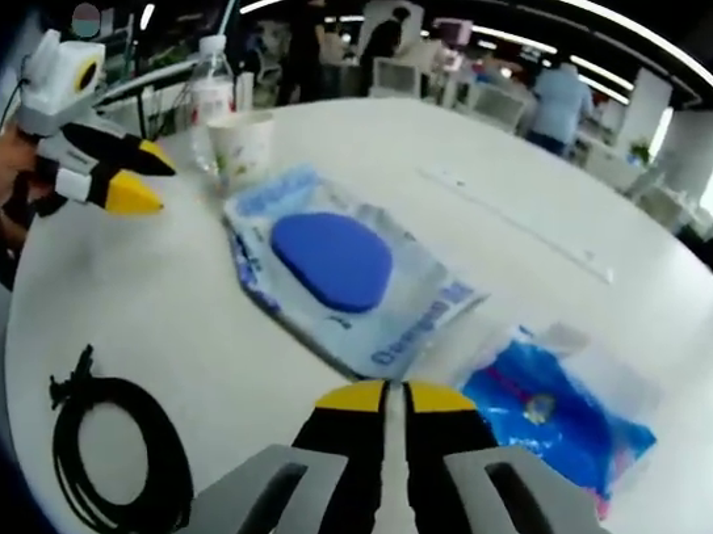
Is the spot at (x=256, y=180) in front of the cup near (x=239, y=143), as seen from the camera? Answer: no
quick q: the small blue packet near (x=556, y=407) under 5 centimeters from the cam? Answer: no
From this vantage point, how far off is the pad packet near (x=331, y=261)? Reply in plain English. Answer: The pad packet near (x=331, y=261) lies at roughly 20 centimeters from the camera.
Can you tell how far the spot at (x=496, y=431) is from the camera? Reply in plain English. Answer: From the viewpoint of this photo, the spot at (x=496, y=431) is 11 centimeters away.
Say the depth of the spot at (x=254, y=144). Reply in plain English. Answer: The scene depth at the spot at (x=254, y=144) is 23 centimeters.
